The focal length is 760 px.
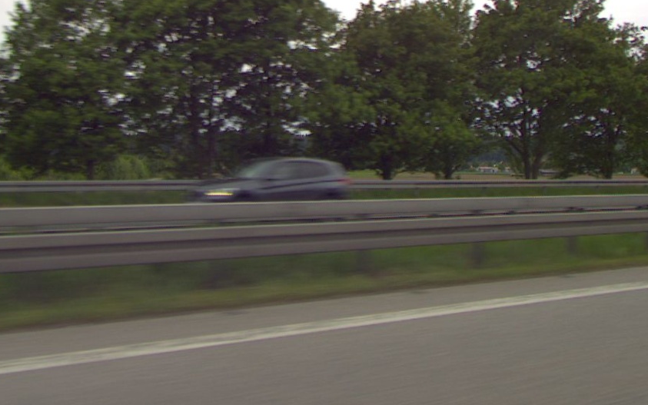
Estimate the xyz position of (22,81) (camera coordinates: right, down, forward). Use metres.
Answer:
(-11.20, -4.31, 26.76)

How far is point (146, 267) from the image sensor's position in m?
7.08

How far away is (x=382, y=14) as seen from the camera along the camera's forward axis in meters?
37.6

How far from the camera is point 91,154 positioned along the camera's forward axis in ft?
89.2

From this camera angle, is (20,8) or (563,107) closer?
(20,8)

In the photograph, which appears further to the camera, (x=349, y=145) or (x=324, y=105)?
(x=349, y=145)

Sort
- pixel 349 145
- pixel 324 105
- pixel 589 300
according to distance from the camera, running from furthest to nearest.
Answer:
1. pixel 349 145
2. pixel 324 105
3. pixel 589 300

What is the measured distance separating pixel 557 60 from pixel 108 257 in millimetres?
40932

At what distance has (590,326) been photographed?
7383 mm

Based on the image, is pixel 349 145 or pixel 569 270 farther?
pixel 349 145

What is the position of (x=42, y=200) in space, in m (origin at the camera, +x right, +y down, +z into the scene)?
(-8.34, -0.03, 21.56)

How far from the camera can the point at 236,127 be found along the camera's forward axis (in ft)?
123

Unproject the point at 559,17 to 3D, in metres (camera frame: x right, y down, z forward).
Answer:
(13.08, -10.08, 44.33)

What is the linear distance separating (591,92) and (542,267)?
33.4 meters

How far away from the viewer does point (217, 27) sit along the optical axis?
2931 centimetres

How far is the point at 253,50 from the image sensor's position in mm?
28686

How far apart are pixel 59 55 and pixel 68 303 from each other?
25170 millimetres

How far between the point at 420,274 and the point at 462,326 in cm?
237

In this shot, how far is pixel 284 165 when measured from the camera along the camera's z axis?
38.7 m

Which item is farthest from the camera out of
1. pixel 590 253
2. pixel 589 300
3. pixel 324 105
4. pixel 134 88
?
pixel 324 105

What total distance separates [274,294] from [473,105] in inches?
1491

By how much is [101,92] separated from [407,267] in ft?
62.9

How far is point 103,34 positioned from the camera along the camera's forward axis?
86.7ft
